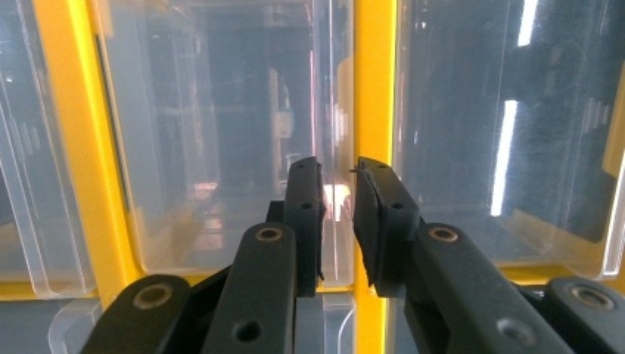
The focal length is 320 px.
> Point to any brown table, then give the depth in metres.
not in this picture
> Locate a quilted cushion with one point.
not in view
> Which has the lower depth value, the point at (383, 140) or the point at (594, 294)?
point at (594, 294)
